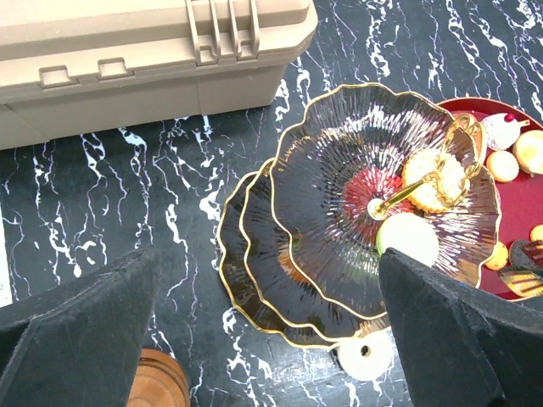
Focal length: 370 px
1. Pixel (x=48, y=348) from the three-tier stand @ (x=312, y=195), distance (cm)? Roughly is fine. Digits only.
19
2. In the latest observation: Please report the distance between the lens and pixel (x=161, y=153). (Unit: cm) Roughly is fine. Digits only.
50
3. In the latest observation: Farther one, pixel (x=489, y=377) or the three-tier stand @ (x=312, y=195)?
three-tier stand @ (x=312, y=195)
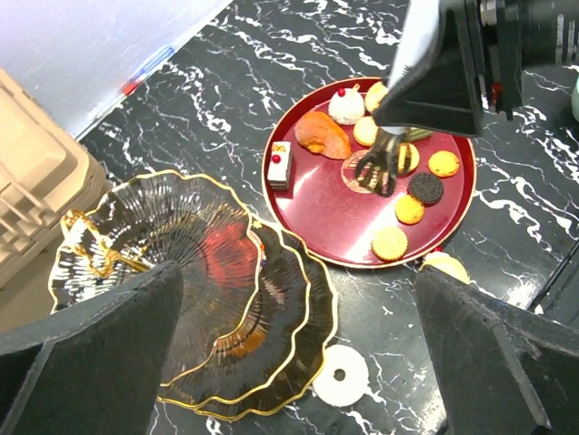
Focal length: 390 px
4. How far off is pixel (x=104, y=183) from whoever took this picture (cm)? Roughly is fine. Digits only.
48
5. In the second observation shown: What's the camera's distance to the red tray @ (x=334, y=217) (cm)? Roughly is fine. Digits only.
56
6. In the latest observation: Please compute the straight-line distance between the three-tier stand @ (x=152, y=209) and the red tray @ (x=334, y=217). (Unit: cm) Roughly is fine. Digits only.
30
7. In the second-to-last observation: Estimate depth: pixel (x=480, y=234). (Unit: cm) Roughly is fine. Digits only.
26
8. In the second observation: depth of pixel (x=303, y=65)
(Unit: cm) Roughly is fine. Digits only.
67
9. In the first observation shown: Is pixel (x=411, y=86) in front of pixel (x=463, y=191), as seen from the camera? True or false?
false
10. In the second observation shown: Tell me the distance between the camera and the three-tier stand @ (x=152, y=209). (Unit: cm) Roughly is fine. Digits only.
33
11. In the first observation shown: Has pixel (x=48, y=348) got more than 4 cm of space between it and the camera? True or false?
true
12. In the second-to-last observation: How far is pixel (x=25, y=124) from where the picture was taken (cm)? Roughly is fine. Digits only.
42
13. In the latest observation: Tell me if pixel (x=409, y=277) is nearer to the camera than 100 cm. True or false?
true
